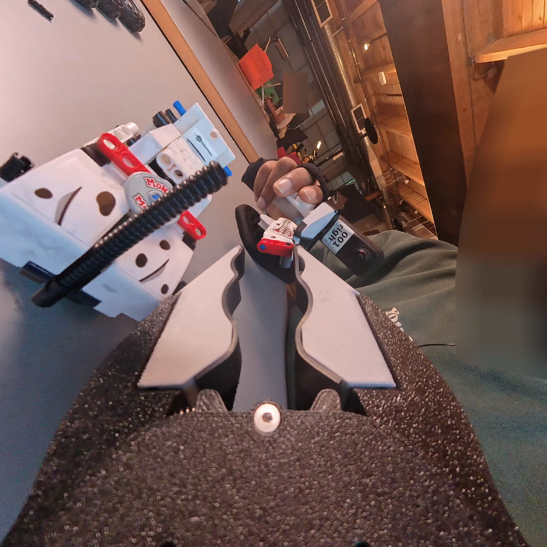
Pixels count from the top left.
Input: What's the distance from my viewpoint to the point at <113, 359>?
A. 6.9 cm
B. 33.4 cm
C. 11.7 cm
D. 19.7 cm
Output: A
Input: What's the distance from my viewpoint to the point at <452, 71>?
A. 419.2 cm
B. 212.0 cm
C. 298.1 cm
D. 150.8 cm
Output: C
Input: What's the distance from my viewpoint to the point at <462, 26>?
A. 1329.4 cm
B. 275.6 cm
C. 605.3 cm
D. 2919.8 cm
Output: B
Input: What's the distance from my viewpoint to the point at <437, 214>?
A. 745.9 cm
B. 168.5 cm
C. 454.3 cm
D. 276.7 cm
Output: C
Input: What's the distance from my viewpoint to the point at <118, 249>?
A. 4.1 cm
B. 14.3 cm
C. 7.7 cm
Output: C
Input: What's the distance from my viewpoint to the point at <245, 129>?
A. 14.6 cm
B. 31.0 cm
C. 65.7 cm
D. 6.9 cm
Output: C
